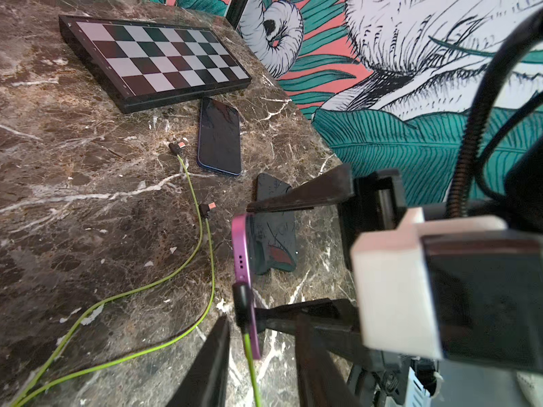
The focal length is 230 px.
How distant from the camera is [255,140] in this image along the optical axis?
0.436 metres

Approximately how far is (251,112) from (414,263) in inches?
18.01

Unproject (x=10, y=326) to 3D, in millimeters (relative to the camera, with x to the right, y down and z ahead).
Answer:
(-194, 86, 163)

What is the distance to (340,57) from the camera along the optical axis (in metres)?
0.568

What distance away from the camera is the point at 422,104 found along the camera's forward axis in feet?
1.677

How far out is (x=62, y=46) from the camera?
29.4cm

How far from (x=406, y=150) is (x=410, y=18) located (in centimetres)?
25.4

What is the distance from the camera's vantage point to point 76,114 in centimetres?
26.2

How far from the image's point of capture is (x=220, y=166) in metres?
0.343

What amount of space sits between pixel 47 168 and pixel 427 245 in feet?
1.036

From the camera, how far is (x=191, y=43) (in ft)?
1.364

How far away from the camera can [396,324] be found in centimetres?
7.1

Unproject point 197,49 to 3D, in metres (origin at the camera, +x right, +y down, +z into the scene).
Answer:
(-0.141, -0.273, 0.419)

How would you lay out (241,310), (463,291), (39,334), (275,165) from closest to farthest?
(463,291), (241,310), (39,334), (275,165)

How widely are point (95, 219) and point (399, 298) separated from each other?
0.267m

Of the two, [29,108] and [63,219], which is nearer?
[63,219]

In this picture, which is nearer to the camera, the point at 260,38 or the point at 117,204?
the point at 117,204

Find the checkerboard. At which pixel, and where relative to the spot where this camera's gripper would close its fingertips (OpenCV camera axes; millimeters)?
(159, 53), offset (-177, -275, 257)
